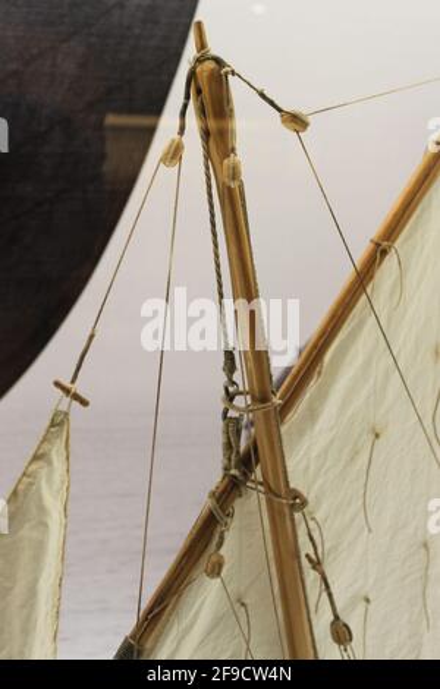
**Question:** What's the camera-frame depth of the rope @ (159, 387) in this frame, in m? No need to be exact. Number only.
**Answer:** 0.76

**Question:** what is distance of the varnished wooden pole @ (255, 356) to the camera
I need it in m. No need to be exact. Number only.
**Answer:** 0.70

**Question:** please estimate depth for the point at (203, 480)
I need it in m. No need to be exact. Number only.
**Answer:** 0.80

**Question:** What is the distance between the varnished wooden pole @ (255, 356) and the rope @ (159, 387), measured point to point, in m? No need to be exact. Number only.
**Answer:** 0.08

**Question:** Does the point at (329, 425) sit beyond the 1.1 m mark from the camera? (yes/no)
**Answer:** no

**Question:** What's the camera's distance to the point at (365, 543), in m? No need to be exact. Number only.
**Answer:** 0.76

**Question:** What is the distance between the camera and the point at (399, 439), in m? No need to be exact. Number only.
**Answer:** 0.76

